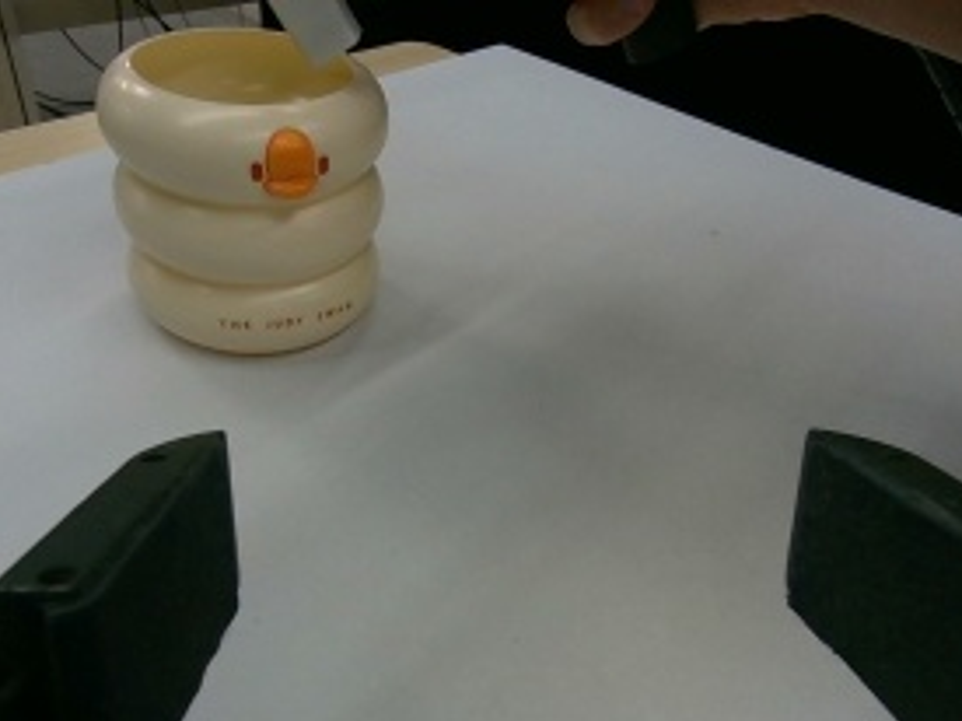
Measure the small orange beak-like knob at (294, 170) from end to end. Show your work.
Actual size ≈ 2.1 cm
Edges: (266, 142), (313, 189)
Apparent size = √((313 − 266)² + (189 − 142)²) = 66 px
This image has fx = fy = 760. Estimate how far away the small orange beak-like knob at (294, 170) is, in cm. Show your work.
Distance from the camera = focal length × actual size / apparent size = 760 × 2.1 / 66 = 24.2 cm
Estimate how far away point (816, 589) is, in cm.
9.4
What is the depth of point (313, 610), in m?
0.23
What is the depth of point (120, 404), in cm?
28.2
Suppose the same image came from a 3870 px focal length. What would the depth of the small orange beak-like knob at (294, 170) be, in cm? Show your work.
Distance from the camera = focal length × actual size / apparent size = 3870 × 2.1 / 66 = 123.1 cm
